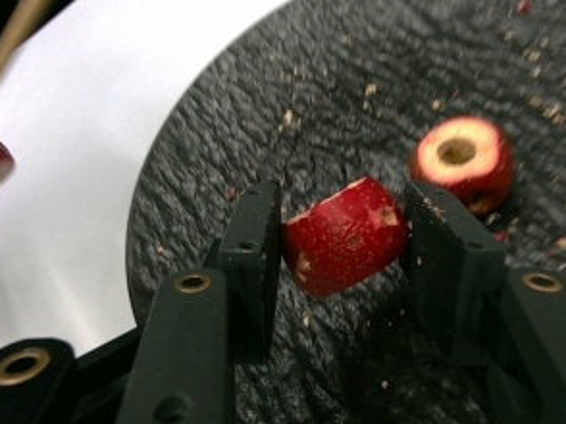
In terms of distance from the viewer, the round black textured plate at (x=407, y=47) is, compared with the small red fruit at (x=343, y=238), farther.
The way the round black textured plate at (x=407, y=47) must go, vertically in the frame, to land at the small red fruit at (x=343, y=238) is down.
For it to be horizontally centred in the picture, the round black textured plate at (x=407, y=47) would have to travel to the left.
